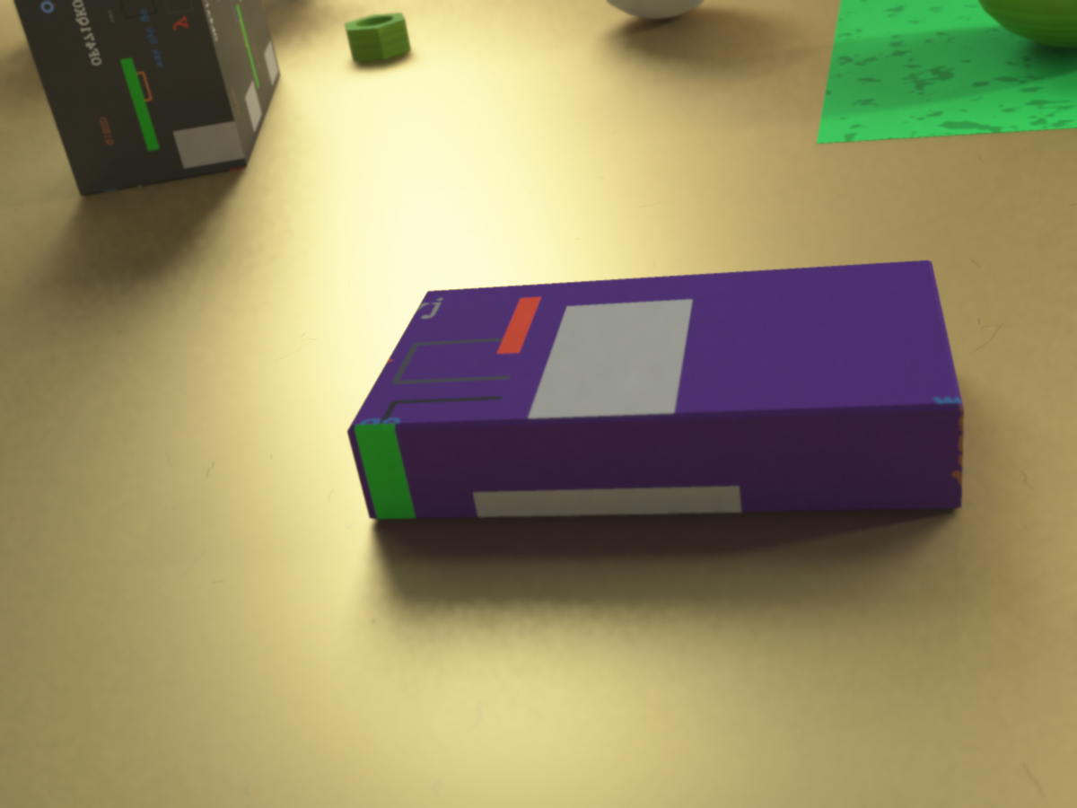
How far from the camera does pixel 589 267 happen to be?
12.47 inches

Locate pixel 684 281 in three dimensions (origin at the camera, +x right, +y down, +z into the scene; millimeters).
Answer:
(29, -25, 253)

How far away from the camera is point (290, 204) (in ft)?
1.290

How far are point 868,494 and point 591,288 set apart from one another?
0.246ft

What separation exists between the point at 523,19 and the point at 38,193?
0.763ft

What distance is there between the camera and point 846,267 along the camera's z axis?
0.812ft

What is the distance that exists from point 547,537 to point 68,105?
0.921 feet

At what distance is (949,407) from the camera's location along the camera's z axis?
7.84 inches

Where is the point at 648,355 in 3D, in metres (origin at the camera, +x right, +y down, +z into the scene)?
(0.020, -0.009, 0.228)

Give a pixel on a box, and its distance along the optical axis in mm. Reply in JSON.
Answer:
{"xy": [669, 398], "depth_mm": 214}

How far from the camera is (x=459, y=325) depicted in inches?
9.87

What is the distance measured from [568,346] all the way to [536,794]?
0.303 ft

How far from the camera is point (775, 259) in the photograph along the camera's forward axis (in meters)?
0.304

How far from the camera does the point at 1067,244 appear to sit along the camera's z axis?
288 millimetres

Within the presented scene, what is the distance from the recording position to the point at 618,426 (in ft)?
0.693

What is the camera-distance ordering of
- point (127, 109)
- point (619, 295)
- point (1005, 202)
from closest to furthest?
point (619, 295)
point (1005, 202)
point (127, 109)

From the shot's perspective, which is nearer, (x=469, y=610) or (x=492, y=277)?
(x=469, y=610)

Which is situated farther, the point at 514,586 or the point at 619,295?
the point at 619,295
